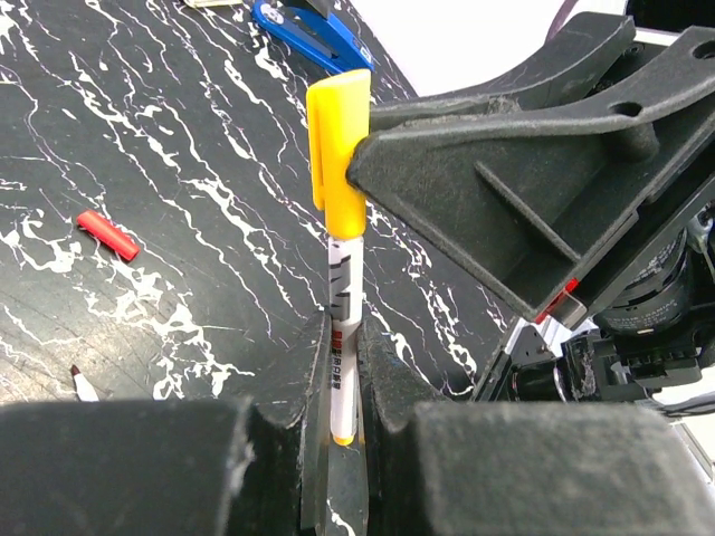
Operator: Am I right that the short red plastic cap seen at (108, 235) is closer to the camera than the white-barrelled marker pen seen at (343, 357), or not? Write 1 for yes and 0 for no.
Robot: 0
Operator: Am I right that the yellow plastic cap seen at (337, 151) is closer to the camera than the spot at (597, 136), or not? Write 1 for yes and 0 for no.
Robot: 1
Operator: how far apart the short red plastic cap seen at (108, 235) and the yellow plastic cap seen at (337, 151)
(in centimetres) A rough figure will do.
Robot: 25 cm.
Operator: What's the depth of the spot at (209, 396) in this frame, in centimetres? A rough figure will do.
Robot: 30 cm.
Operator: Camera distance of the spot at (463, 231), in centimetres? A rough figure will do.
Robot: 13 cm.
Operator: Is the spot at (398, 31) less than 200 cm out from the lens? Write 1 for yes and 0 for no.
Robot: 1
